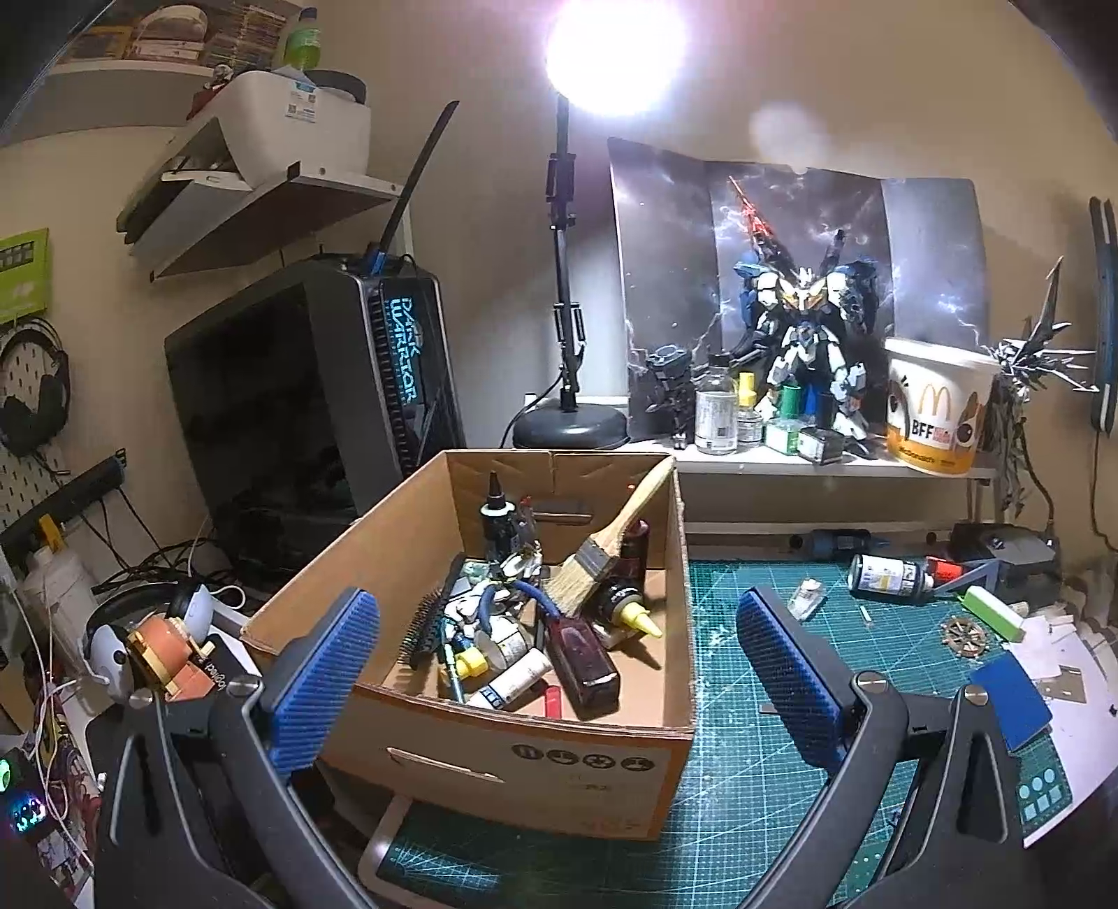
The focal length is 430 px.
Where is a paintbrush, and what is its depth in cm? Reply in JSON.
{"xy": [572, 585], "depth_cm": 40.4}
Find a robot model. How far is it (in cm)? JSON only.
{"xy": [801, 317], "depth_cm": 42.8}
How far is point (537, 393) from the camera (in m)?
0.664
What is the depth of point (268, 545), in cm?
59.6
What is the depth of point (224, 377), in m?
0.474
